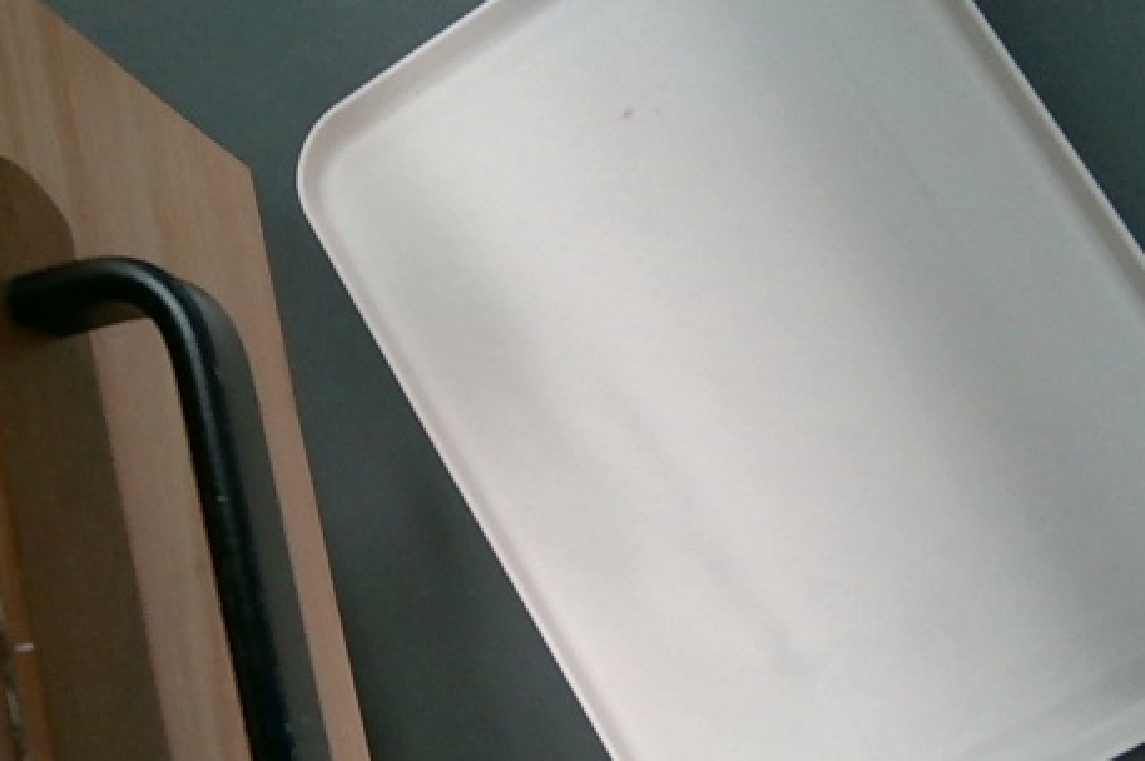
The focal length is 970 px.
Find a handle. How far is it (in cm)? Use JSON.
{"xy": [81, 296], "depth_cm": 16.6}
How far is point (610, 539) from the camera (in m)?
0.398
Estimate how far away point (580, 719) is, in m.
0.399
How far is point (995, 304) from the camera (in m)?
0.376
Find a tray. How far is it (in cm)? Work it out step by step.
Pixel: (878, 501)
Opposite edges: (496, 547), (1107, 202)
Span in pixels = √((1107 - 496)² + (547 - 202)²) = 702 px
Actual span ≈ 27.4 cm
Distance from the camera = focal length · actual span / span in pixels = 970 · 27.4 / 702 = 37.9 cm
